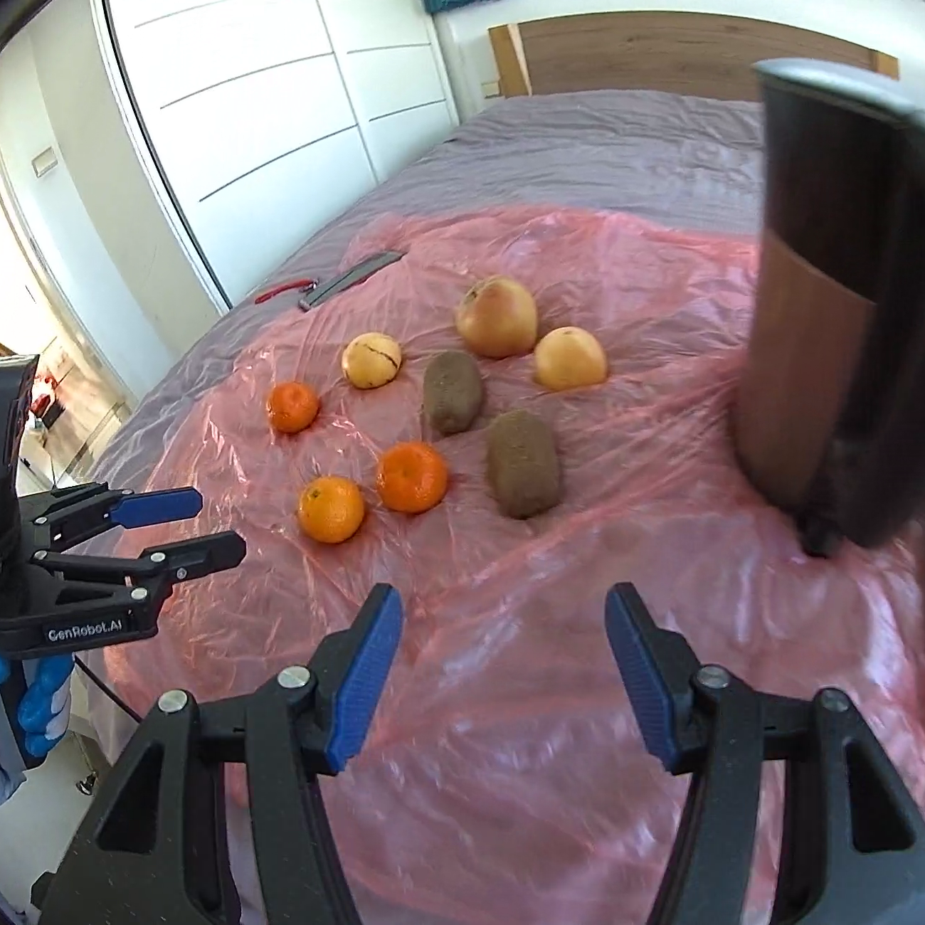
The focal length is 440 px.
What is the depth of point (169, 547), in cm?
14.7
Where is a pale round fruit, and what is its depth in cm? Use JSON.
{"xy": [371, 358], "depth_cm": 35.3}
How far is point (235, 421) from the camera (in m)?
0.38
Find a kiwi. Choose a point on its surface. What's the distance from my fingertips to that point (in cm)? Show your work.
Where the fingertips would meet: pixel (506, 598), depth ≈ 12.9 cm
Kiwi: pixel (521, 445), depth ≈ 26.1 cm
Forward = object depth - fingertip depth = 26.1 - 12.9 = 13.2 cm
Right of the fingertips ≈ 1.0 cm
Down from the fingertips ≈ -5.6 cm
Distance = √(forward² + right² + down²) = √(13.2² + 1.0² + (-5.6)²) = 14.4 cm
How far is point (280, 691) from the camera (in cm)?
6.9
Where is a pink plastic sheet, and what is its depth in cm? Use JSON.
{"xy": [501, 795], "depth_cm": 15.2}
